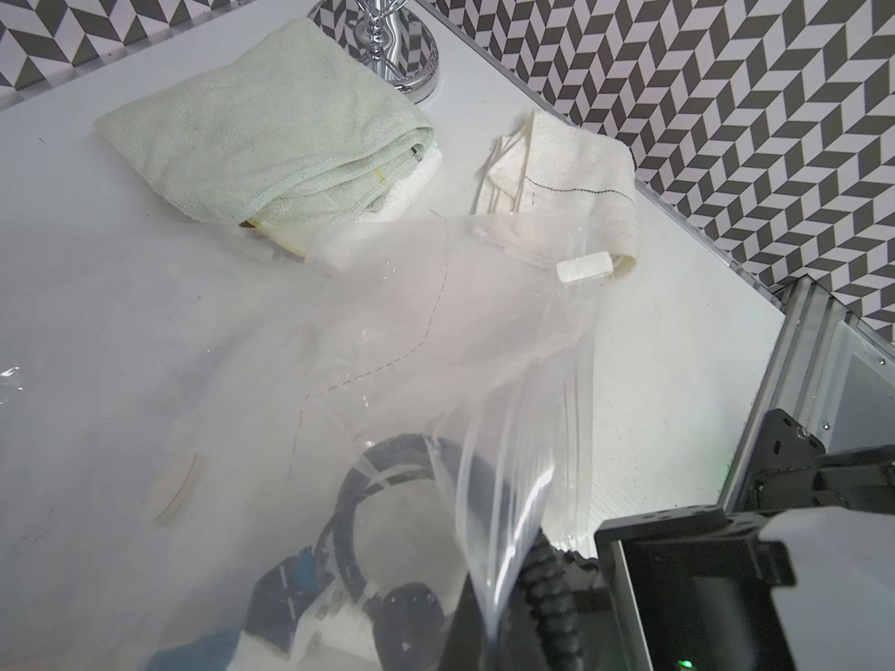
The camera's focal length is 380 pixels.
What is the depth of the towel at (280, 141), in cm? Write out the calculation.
Actual span ≈ 21.3 cm
Edge pixels: (165, 199), (391, 86)
Span in pixels = √((391 − 165)² + (199 − 86)²) = 253 px
Depth = focal length × actual span / span in pixels = 380 × 21.3 / 253 = 32.0 cm
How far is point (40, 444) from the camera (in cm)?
25.0
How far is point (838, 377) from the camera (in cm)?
42.6
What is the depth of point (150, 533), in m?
0.250
